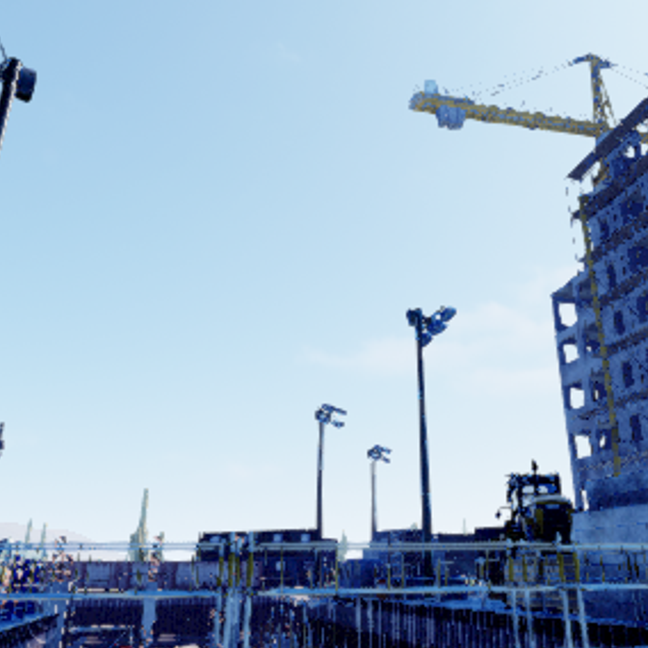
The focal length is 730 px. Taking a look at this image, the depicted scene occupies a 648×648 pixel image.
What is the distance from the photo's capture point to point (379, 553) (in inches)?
1726

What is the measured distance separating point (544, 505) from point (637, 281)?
33.4 metres

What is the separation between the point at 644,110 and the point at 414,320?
32.8 m

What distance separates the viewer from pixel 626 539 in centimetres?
1594

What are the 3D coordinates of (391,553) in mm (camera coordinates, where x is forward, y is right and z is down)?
(33818, 3146, 9868)

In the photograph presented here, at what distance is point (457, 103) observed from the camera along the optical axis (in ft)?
248

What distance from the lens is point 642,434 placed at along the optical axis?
52643mm

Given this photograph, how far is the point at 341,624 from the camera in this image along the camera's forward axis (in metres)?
38.2

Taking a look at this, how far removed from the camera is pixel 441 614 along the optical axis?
24.6m

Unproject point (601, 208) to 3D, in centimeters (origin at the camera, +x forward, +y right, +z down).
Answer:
(5836, 2314, -980)

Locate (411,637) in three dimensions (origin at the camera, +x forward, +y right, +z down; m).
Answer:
(27.50, 3.27, 10.91)

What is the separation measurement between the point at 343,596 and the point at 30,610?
19692 millimetres

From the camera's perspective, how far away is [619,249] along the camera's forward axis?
56.0m

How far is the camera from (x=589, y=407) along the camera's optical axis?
196 feet

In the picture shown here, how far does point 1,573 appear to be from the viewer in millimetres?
16884

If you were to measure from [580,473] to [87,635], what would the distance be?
1727 inches
